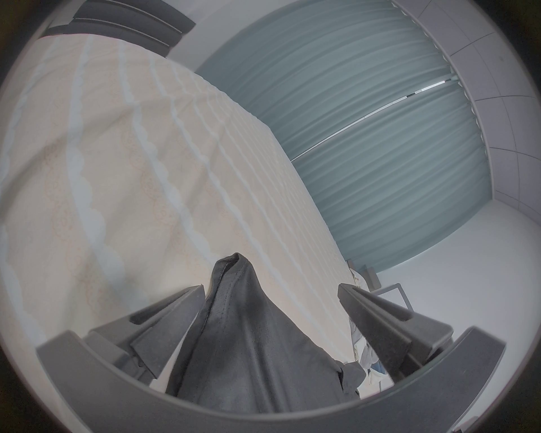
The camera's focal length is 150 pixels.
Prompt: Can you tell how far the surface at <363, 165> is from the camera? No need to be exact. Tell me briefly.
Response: The depth is 46 in.

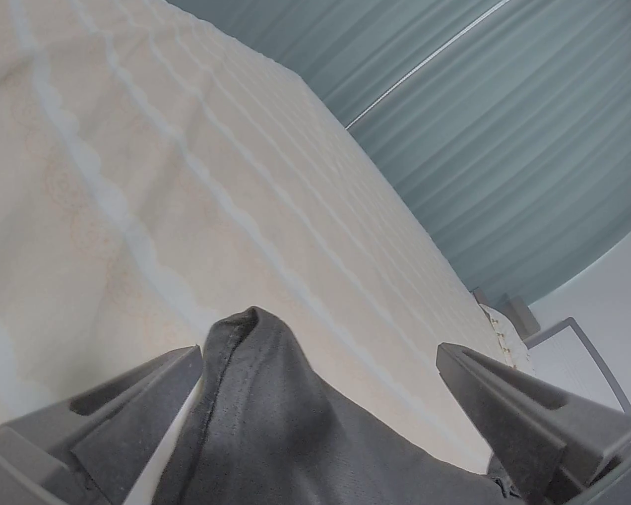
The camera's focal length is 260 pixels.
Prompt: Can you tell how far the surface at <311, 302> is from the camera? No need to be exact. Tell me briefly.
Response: The depth is 7 in.

